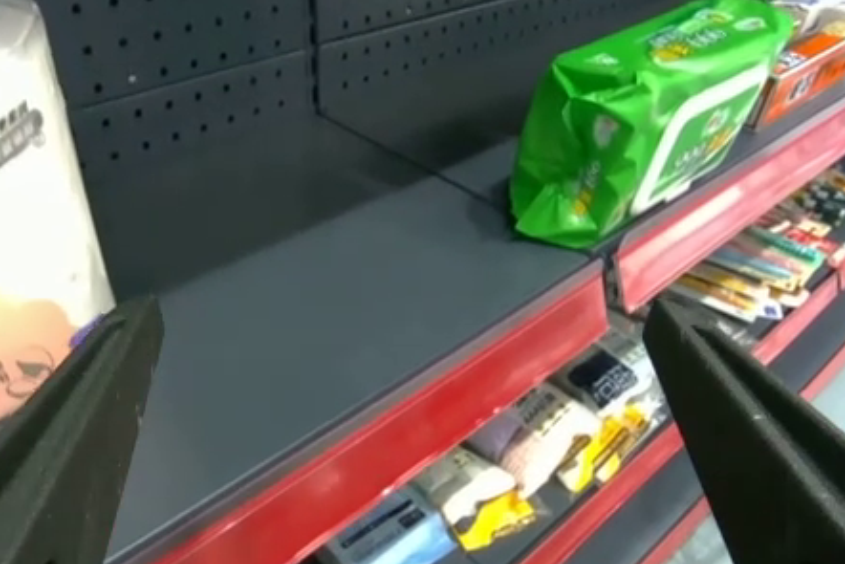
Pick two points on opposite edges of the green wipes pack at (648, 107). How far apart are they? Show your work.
Real size: about 20.6 cm
Endpoints: (511, 187), (791, 25)
Apparent size = sqrt((791 - 511)^2 + (187 - 25)^2) = 323 px
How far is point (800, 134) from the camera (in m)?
0.504
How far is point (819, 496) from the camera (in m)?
0.080
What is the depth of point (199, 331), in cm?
34.6
